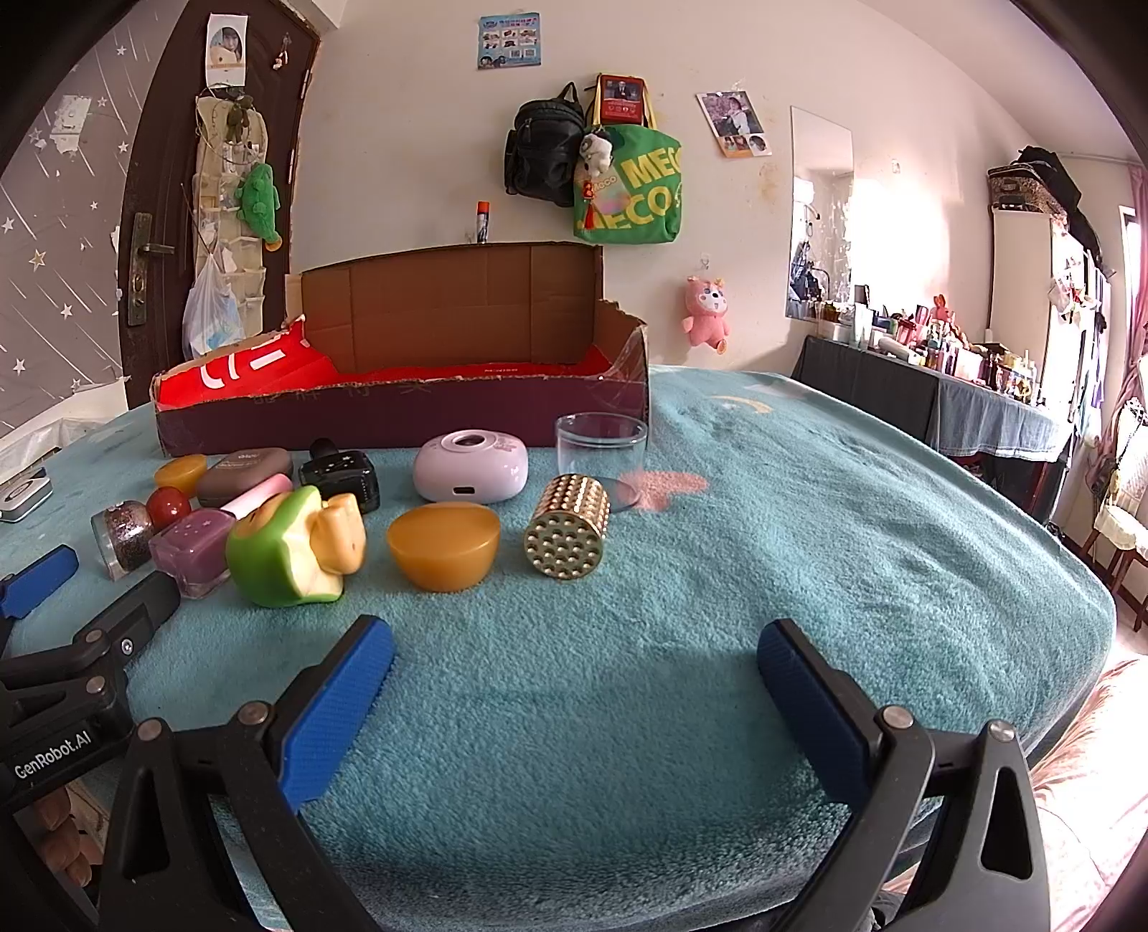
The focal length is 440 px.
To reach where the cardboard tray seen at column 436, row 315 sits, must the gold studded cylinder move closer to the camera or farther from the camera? farther
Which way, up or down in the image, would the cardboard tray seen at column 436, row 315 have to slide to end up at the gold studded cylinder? down
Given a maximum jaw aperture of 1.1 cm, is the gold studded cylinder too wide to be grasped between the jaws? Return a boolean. true
